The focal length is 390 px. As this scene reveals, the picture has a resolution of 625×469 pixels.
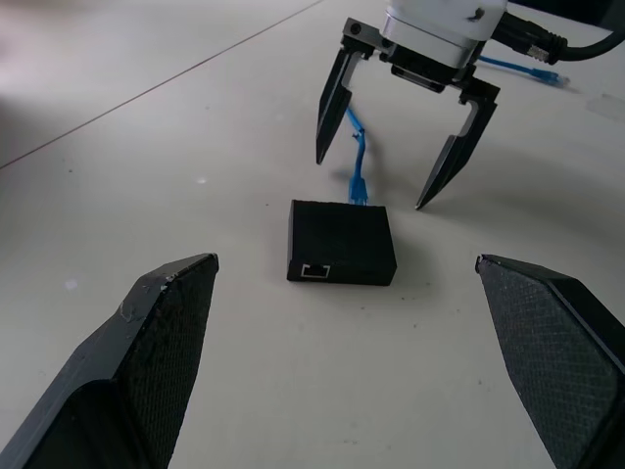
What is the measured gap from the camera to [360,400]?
16.7 cm

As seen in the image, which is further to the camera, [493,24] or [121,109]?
[121,109]

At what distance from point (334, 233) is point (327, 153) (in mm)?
93

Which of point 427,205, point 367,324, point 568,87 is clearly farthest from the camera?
point 568,87

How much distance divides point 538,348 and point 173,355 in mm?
71

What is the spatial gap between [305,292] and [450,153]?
4.92 inches

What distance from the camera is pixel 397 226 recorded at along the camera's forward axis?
24.1 centimetres

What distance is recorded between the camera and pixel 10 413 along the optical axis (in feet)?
0.477

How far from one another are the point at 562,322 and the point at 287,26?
17.44 inches

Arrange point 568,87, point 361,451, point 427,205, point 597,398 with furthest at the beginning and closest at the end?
point 568,87, point 427,205, point 361,451, point 597,398

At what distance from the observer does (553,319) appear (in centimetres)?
6.9

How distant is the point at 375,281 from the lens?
208 millimetres

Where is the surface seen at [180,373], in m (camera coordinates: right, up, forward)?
(-0.026, -0.027, 0.075)

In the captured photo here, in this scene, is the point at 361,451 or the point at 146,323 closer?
the point at 146,323

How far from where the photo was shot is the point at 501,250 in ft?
0.780

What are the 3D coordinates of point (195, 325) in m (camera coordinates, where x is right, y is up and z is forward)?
(-0.026, -0.020, 0.085)

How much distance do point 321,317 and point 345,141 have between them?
0.153 m

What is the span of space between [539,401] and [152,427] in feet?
0.239

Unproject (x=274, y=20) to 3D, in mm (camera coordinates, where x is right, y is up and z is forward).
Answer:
(-43, 245, 438)

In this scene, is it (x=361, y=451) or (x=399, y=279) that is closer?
(x=361, y=451)

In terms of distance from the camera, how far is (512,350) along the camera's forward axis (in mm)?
86

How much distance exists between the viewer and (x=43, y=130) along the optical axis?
270mm

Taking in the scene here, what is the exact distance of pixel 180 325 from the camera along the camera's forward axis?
0.076 m
